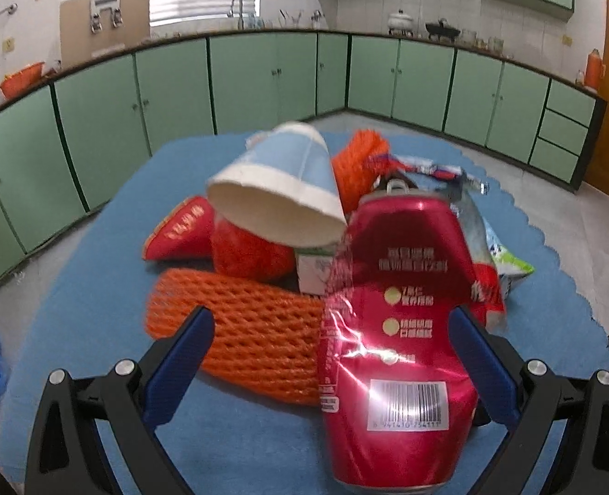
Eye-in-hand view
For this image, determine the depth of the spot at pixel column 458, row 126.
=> 180 cm.
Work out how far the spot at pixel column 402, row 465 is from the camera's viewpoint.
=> 9 cm.
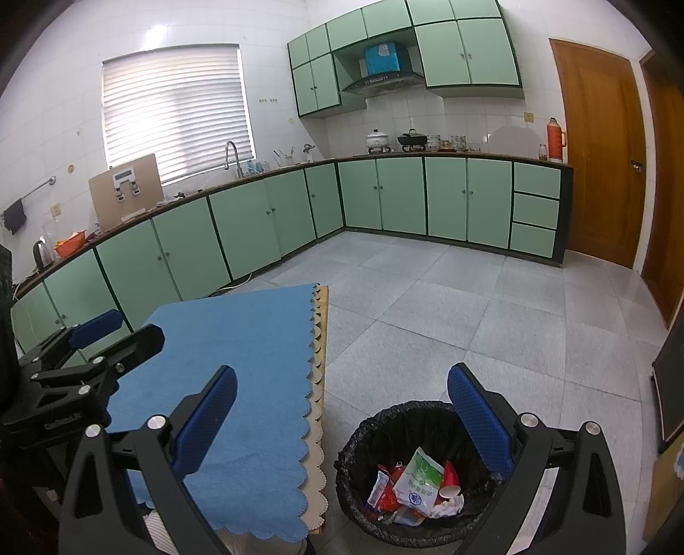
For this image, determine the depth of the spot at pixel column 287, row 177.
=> 206 cm.
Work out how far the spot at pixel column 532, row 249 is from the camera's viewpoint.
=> 162 cm.
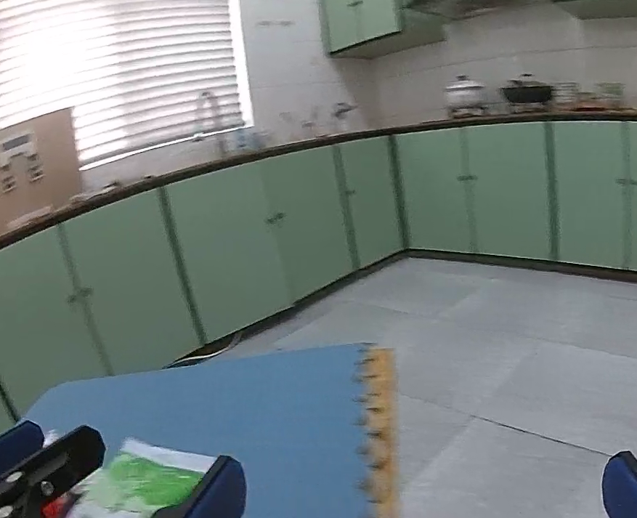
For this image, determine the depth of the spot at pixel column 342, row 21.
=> 267 cm.
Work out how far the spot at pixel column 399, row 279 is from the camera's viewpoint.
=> 236 cm.
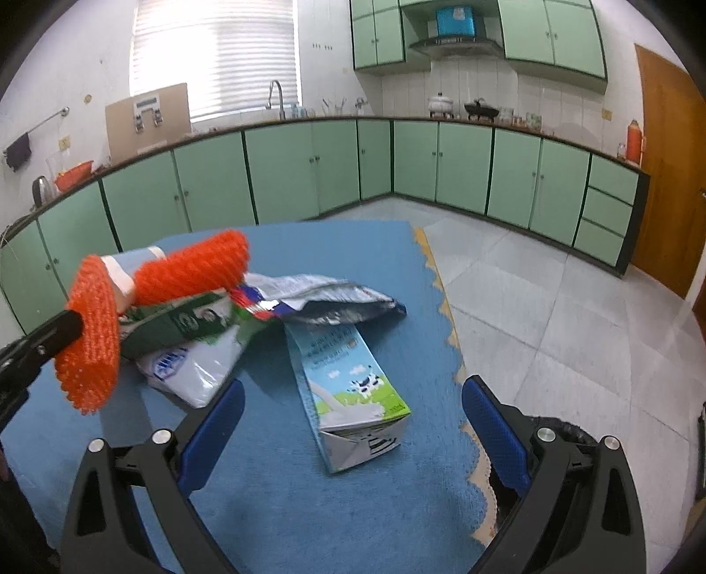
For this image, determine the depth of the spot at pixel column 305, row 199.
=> 180 cm.
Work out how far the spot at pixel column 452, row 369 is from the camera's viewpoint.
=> 18 cm.
